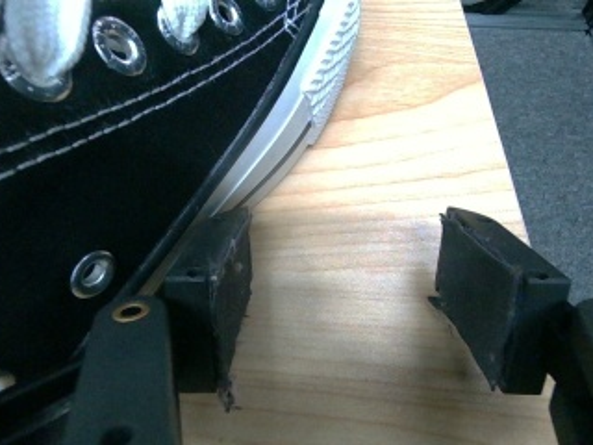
Q: Verify: the spot at (232, 102) has smaller depth from the camera than the spot at (6, 406).
A: No
Q: Measure the spot at (73, 267) to the spot at (466, 110), straight line. Roughly is fine.
A: 13 cm
Q: Compute the depth of the spot at (73, 267) in camera coordinates. Roughly is fine.
A: 6 cm
